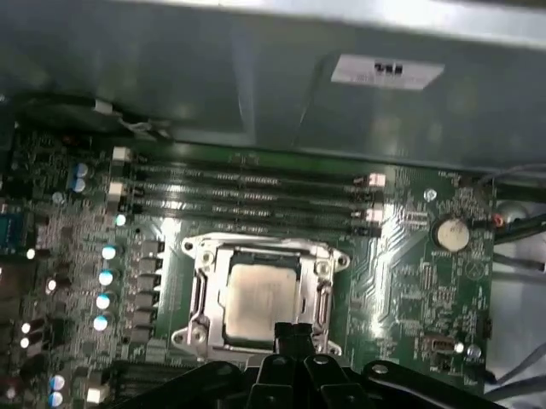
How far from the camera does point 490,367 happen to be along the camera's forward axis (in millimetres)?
221

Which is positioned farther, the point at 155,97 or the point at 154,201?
the point at 154,201

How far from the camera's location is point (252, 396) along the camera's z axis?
3.49 inches

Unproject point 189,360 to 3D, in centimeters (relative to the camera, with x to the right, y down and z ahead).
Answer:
(-4.9, 9.1, 20.2)

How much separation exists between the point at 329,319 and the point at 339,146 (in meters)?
0.10

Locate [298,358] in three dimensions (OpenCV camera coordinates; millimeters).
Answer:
(10, 55, 122)

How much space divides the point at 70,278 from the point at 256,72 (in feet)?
0.56

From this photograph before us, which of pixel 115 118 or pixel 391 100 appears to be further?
pixel 115 118

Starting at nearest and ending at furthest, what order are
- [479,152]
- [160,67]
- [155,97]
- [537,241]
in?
[160,67]
[155,97]
[479,152]
[537,241]

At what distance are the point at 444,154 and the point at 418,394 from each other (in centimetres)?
13.3

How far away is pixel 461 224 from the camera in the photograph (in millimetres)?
206

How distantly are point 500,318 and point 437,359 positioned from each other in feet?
0.18

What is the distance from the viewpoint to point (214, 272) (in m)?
0.20

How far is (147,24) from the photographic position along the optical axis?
9.2 cm

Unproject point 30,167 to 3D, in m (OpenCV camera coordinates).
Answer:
(-0.147, -0.025, 0.205)

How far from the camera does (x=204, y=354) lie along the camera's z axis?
20.1 cm

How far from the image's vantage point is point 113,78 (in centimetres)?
13.3

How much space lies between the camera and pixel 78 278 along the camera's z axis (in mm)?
202

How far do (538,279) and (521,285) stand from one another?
0.042ft

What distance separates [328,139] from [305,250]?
6.8 centimetres

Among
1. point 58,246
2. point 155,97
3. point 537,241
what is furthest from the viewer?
point 537,241

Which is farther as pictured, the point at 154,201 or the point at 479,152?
the point at 154,201

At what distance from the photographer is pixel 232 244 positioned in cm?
20.2
